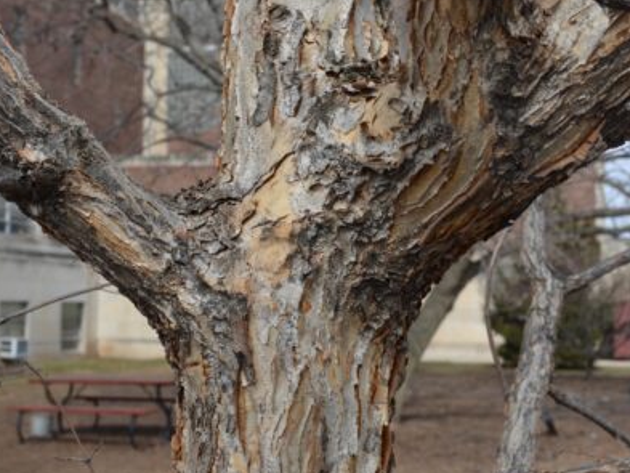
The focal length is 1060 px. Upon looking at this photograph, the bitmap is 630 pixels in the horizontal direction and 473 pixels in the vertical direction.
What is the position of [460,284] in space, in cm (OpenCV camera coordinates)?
(124, 41, 903)

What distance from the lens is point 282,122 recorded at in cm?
175

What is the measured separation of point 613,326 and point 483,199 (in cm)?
2062

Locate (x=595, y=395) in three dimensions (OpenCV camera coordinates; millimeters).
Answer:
(4780, 2703, 18220)

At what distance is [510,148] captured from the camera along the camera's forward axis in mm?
1687

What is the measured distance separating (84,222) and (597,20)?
2.87 ft

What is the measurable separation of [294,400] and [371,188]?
0.36 m

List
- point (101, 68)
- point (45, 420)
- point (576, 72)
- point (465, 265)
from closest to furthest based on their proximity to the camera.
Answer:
point (576, 72)
point (465, 265)
point (45, 420)
point (101, 68)

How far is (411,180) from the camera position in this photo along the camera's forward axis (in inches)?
66.4

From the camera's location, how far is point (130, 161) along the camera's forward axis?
1428 cm

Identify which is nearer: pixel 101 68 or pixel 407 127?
pixel 407 127

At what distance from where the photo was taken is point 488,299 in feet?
11.0

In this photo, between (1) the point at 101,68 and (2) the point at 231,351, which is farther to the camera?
(1) the point at 101,68

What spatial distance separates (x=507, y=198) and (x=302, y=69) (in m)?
0.40

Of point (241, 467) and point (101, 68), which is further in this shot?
point (101, 68)

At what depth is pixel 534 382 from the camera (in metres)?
2.98

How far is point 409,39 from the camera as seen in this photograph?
1.68 meters

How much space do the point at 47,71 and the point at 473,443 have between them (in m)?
7.70

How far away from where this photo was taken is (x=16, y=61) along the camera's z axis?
1684 mm

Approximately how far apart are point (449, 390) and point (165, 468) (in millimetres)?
9619

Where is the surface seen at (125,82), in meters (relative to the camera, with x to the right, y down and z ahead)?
(-2.95, -2.40, 16.41)

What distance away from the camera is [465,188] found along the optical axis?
5.62 feet

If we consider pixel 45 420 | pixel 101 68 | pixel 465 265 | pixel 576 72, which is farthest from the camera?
pixel 101 68
